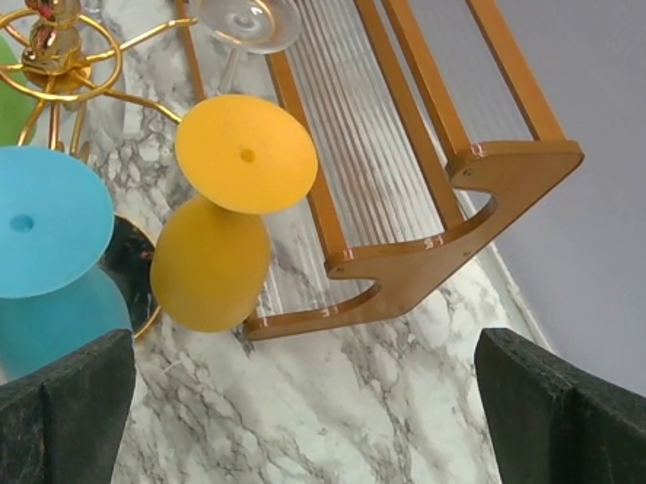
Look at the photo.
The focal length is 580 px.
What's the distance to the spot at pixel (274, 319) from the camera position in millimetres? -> 558 mm.
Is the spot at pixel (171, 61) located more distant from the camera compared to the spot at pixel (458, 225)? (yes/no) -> Yes.
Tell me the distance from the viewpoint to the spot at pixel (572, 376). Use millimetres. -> 104 mm.
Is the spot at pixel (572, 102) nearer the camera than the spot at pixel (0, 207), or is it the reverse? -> The spot at pixel (0, 207).
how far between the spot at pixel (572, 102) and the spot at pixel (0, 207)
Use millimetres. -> 563 mm.
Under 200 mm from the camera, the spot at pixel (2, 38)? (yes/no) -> No.
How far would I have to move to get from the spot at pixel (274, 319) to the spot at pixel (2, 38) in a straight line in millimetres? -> 329 mm.
